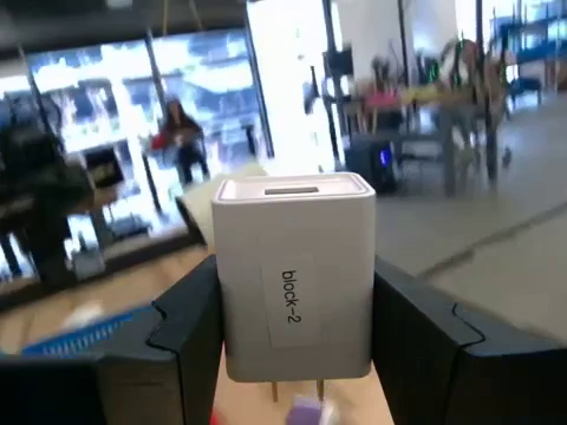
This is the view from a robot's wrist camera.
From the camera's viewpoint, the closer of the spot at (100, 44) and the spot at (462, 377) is the spot at (462, 377).
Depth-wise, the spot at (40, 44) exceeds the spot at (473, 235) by 0.91 meters.
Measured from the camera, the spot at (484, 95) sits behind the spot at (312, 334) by 3.00 meters.
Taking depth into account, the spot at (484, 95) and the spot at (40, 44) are 3.90 meters apart.
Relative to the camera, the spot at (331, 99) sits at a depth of 3.70 meters.
